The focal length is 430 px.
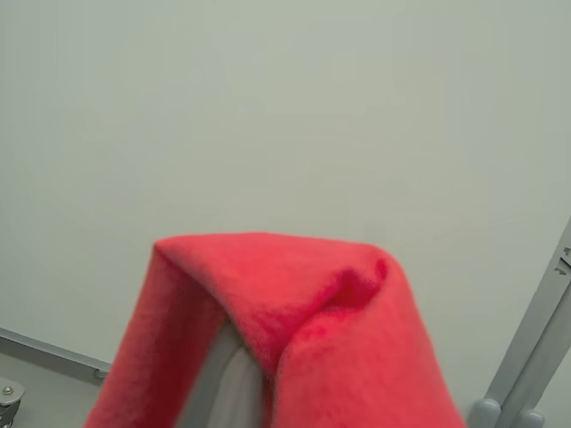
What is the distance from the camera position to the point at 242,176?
0.623 meters

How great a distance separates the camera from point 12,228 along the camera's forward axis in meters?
0.704

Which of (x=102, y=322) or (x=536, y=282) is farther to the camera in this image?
(x=102, y=322)

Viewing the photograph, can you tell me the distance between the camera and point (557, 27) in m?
0.514

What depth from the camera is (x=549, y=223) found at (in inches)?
23.02

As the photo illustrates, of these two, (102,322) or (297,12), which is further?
(102,322)

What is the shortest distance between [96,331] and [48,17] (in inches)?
20.50

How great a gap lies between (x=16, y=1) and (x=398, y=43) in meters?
0.539

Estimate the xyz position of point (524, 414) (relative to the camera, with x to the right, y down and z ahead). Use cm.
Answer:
(36.8, 31.1, 65.2)

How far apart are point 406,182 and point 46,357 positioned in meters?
0.788

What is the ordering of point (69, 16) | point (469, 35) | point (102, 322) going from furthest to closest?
point (102, 322) → point (69, 16) → point (469, 35)

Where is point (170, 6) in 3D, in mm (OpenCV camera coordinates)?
(-155, -279, 559)

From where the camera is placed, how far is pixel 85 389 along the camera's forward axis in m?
0.788

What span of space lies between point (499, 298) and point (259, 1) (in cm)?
53.1

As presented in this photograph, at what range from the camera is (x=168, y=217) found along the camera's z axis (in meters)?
0.657

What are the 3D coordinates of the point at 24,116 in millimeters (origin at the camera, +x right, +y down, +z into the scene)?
(-412, -154, 642)

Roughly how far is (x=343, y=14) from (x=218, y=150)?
247mm

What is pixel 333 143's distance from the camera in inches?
23.29

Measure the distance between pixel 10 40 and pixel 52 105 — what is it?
108 mm

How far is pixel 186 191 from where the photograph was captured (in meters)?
0.641

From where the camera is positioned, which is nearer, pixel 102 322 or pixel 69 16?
pixel 69 16

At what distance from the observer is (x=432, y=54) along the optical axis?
0.540 metres

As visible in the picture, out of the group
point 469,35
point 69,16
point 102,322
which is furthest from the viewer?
point 102,322
